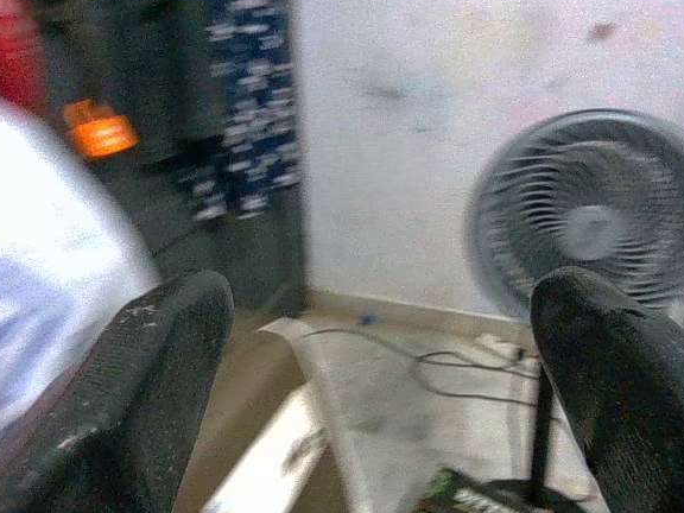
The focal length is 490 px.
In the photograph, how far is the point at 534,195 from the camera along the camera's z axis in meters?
0.542

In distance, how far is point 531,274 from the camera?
0.568 meters

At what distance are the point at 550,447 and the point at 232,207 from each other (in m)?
0.715

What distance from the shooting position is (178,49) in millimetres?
794

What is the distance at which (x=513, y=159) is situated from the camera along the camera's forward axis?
533mm

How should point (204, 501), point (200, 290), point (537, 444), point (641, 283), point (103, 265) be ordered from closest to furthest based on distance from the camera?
1. point (200, 290)
2. point (204, 501)
3. point (103, 265)
4. point (641, 283)
5. point (537, 444)

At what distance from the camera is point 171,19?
78.4cm

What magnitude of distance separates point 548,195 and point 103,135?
0.601 meters

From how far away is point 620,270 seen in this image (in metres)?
0.544

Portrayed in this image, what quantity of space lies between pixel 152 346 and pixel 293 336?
0.272 meters

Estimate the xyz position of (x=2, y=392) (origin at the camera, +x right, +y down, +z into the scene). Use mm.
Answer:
(-159, 64, 228)

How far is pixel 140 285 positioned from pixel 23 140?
0.394 ft

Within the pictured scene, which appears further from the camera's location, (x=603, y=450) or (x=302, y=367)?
(x=302, y=367)

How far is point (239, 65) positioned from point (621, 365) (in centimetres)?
95.4

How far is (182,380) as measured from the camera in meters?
0.075

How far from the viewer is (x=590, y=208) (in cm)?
52.7

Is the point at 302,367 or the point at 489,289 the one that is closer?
the point at 302,367

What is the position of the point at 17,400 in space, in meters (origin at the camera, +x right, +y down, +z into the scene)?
(-0.156, 0.070, 0.234)

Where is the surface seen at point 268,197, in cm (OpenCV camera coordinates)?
(-16.6, -13.3, 111.0)

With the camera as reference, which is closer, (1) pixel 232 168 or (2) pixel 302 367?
(2) pixel 302 367

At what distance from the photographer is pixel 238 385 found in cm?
28.8

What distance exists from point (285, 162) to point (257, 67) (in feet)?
0.695

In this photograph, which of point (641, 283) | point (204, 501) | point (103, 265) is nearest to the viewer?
point (204, 501)
